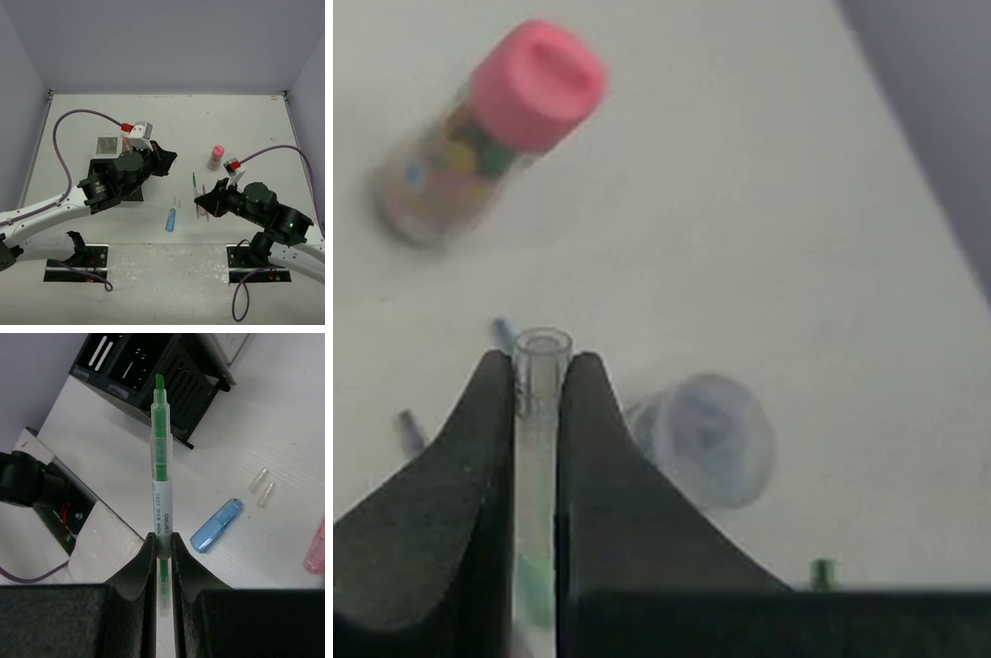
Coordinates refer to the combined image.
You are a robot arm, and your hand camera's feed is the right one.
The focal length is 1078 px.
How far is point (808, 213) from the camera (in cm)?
63.0
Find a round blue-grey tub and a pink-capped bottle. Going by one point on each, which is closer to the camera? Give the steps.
Round blue-grey tub: pixel (703, 433), depth ≈ 46.5 cm
Pink-capped bottle: pixel (493, 133), depth ≈ 40.0 cm
Depths: 40.0 < 46.5
Closer to the camera: pink-capped bottle
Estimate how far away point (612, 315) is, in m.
0.52
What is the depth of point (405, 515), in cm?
9.2
